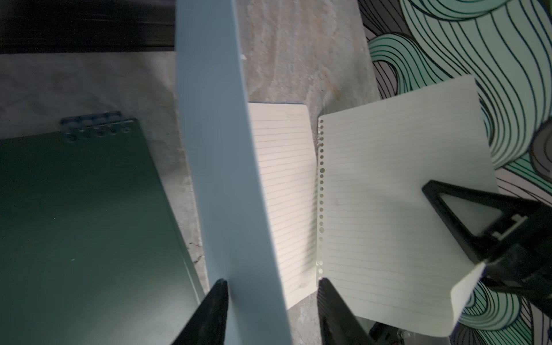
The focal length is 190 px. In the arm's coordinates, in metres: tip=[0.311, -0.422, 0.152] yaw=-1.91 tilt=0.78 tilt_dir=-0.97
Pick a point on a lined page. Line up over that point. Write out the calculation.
Lined page: at (401, 272)
Where the gripper would land: (208, 240)
Error right in the picture ≈ 0.195 m
Error up in the picture ≈ -0.037 m
Picture right, in the arm's axes = (cos(yaw), sin(yaw)) = (cos(-1.91), sin(-1.91)) = (-0.333, -0.943)
Picture up, in the arm's axes = (-sin(yaw), cos(yaw)) = (0.943, -0.333)
Move = error right × picture right + error up × picture up = 0.195 × (-0.333, -0.943) + (-0.037) × (0.943, -0.333) = (-0.100, -0.172) m
New position = tip + move = (0.311, -0.422) + (-0.100, -0.172) = (0.211, -0.594) m
Distance to move = √((-0.100)² + (-0.172)²) = 0.199 m
Lined up before moving (within 0.02 m)? 0.199 ≥ 0.02, so no
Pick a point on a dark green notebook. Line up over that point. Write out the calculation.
Dark green notebook: at (100, 282)
Where the gripper would land: (208, 240)
Error right in the picture ≈ -0.091 m
Error up in the picture ≈ -0.024 m
Picture right, in the arm's axes = (cos(yaw), sin(yaw)) = (cos(-1.91), sin(-1.91)) = (-0.333, -0.943)
Picture up, in the arm's axes = (-sin(yaw), cos(yaw)) = (0.943, -0.333)
Move = error right × picture right + error up × picture up = -0.091 × (-0.333, -0.943) + (-0.024) × (0.943, -0.333) = (0.008, 0.094) m
New position = tip + move = (0.311, -0.422) + (0.008, 0.094) = (0.319, -0.328) m
Distance to move = √(0.008² + 0.094²) = 0.094 m
Lined up before moving (within 0.02 m)? 0.094 ≥ 0.02, so no
